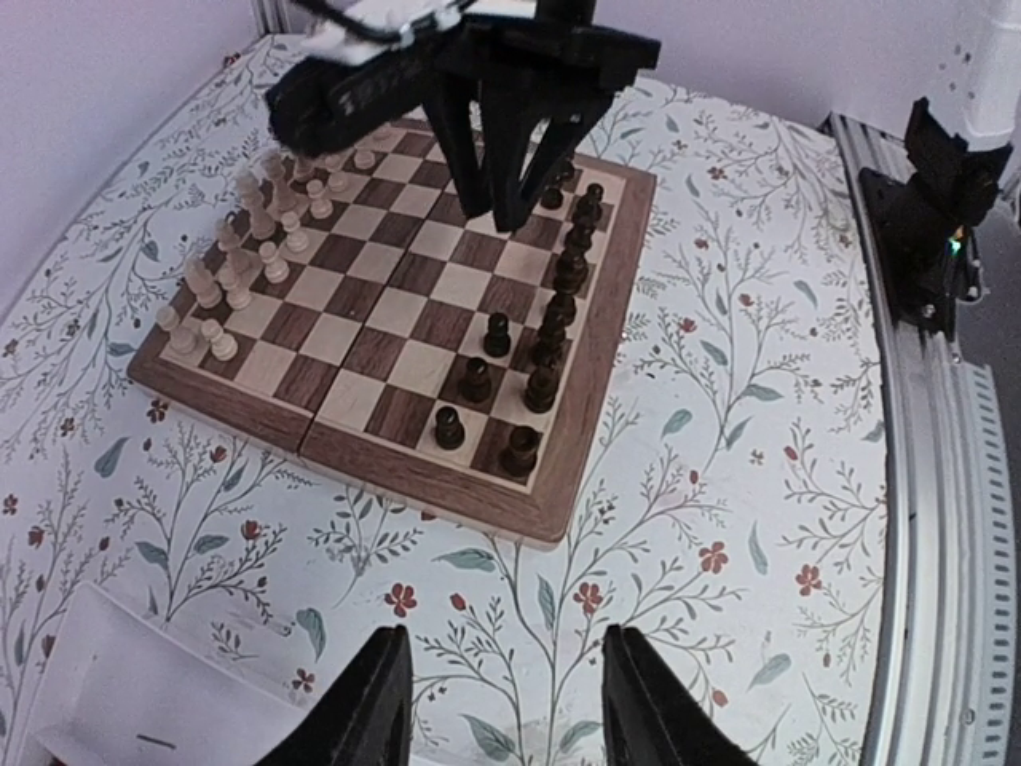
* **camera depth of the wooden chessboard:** 11.7 inches
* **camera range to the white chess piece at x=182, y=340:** 11.4 inches
